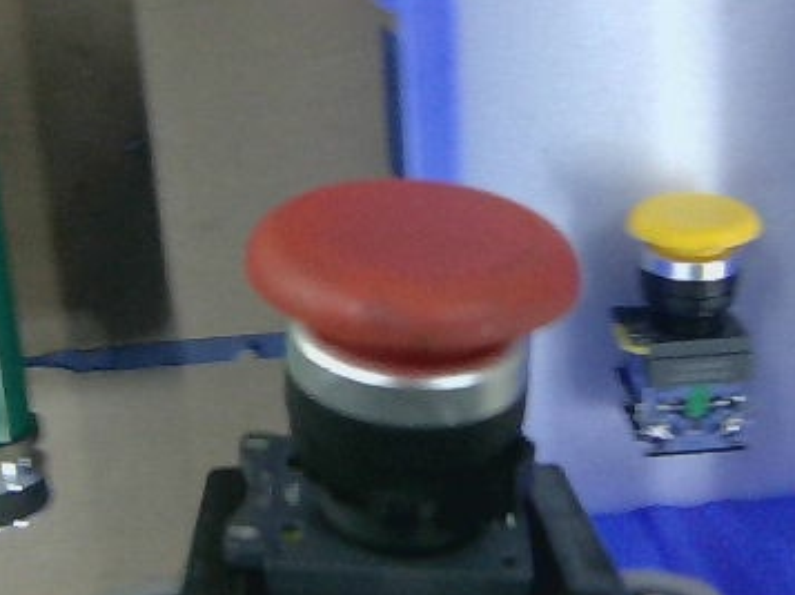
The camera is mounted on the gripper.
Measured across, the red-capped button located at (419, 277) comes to 1.7 in.
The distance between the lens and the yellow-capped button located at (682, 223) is 12.5 in.
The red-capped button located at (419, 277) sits 5.1 in from the camera.
